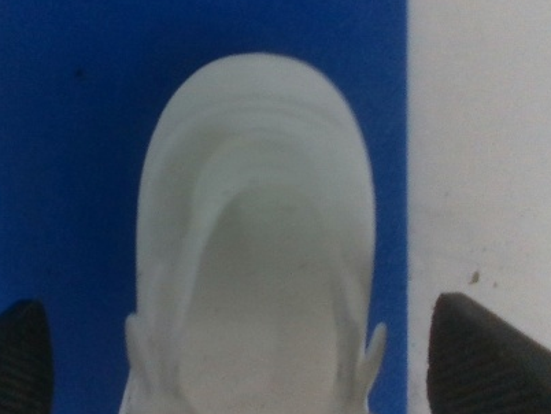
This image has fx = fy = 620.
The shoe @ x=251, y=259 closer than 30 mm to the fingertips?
Yes.
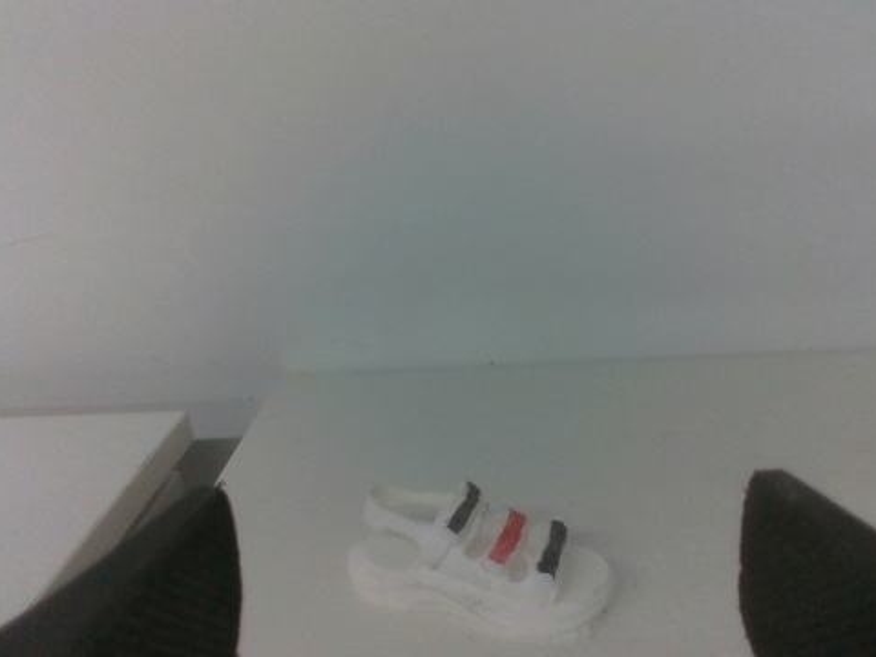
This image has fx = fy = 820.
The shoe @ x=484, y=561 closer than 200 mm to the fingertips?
No.
